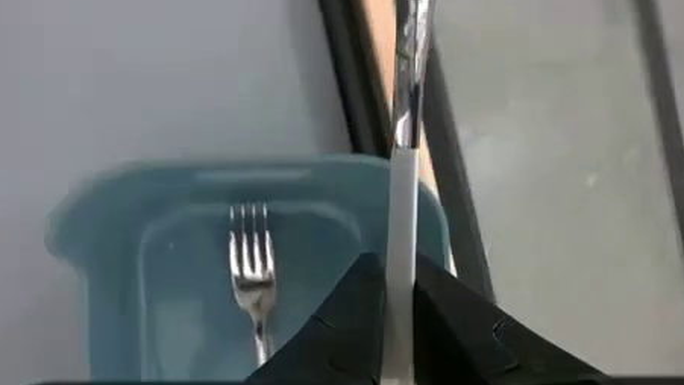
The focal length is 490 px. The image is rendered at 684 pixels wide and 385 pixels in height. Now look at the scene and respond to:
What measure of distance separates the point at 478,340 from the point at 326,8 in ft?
0.789

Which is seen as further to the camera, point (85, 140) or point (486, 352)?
point (85, 140)

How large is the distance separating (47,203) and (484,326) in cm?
24.1

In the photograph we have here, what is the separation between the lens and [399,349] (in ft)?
0.296

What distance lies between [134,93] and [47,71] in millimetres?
41

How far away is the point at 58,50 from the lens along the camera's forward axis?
0.251 m

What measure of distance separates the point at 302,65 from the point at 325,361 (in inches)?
9.15

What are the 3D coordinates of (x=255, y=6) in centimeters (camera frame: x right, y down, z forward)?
(-4.7, -10.2, 27.2)

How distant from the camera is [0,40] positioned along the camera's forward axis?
0.245 metres

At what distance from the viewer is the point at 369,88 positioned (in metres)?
0.267

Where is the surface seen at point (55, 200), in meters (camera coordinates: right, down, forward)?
(-0.142, 0.004, 0.247)

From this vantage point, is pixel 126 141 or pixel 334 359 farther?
pixel 126 141

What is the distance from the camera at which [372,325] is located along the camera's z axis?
0.073 metres

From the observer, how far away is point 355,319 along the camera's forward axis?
7.4 centimetres

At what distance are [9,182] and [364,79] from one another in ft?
0.605

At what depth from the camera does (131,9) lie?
0.848 feet

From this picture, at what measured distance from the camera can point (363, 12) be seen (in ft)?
0.885

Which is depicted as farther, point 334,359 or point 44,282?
point 44,282

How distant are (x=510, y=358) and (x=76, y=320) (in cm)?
24.3

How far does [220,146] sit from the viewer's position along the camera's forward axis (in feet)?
0.871

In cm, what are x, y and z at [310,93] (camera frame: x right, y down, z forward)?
(-1.7, -5.5, 27.6)
